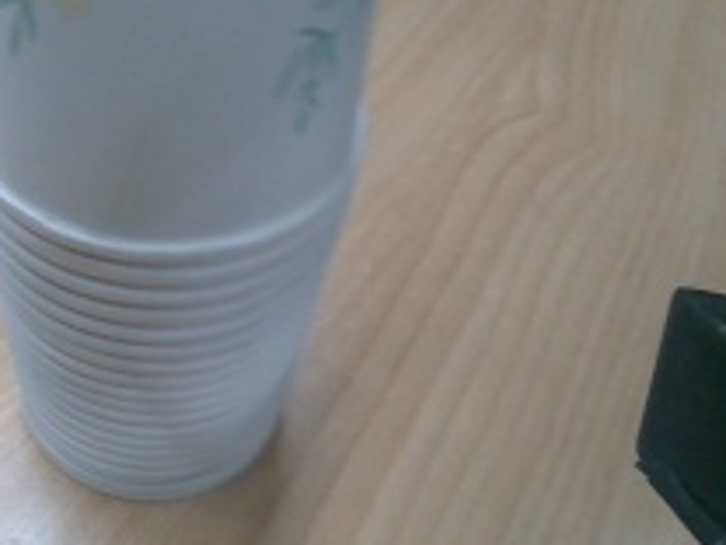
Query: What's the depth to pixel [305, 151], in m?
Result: 0.113 m
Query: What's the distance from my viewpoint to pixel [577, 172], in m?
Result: 0.304 m
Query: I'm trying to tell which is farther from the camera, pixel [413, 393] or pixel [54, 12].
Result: Pixel [413, 393]
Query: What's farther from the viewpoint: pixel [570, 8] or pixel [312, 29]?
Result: Pixel [570, 8]
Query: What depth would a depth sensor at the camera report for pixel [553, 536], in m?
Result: 0.206 m
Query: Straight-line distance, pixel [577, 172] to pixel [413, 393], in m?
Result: 0.125 m
